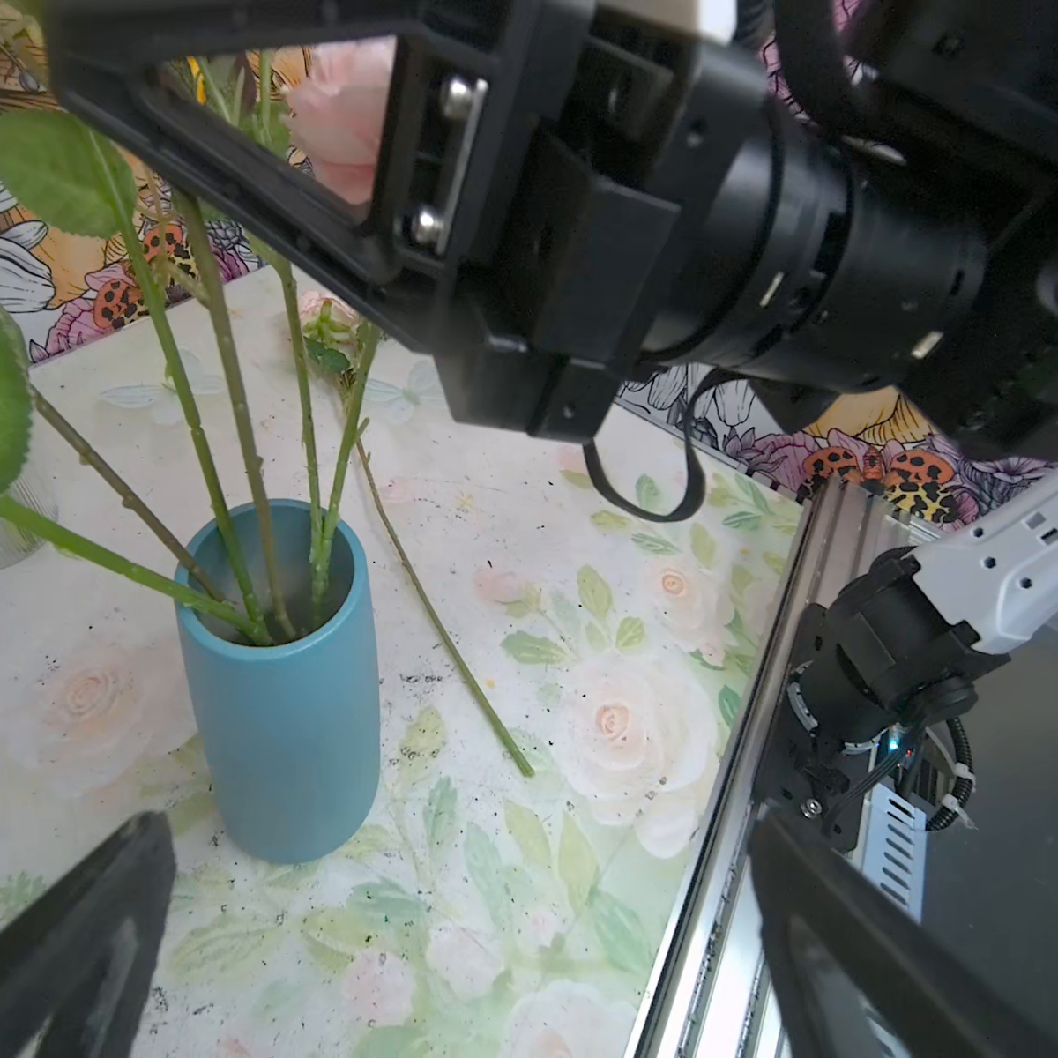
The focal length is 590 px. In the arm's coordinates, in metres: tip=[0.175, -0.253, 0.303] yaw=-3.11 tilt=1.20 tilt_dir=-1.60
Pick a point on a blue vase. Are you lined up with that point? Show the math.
Blue vase: at (287, 703)
Spot straight below the gripper: (374, 1010)
Gap right in the picture ≈ -0.050 m
Gap up in the picture ≈ 0.074 m
Picture right, in the arm's axes = (cos(yaw), sin(yaw)) = (cos(-3.11), sin(-3.11)) = (-1.000, -0.032)
Picture up, in the arm's axes = (-sin(yaw), cos(yaw)) = (0.032, -1.000)
Move = gap right × picture right + gap up × picture up = -0.050 × (-1.000, -0.032) + 0.074 × (0.032, -1.000) = (0.052, -0.072) m
Goal = tip + move = (0.175, -0.253) + (0.052, -0.072) = (0.227, -0.325) m
Length of the move = √(0.052² + (-0.072)²) = 0.089 m
Lined up (within 0.02 m)? 0.089 ≥ 0.02, so no
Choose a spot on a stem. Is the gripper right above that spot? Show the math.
Stem: at (452, 648)
Spot straight below the gripper: (374, 1010)
Gap right in the picture ≈ 0.037 m
Gap up in the picture ≈ 0.205 m
Picture right, in the arm's axes = (cos(yaw), sin(yaw)) = (cos(-3.11), sin(-3.11)) = (-1.000, -0.032)
Picture up, in the arm's axes = (-sin(yaw), cos(yaw)) = (0.032, -1.000)
Move = gap right × picture right + gap up × picture up = 0.037 × (-1.000, -0.032) + 0.205 × (0.032, -1.000) = (-0.030, -0.206) m
Goal = tip + move = (0.175, -0.253) + (-0.030, -0.206) = (0.145, -0.459) m
Length of the move = √((-0.030)² + (-0.206)²) = 0.208 m
Lined up (within 0.02 m)? 0.208 ≥ 0.02, so no
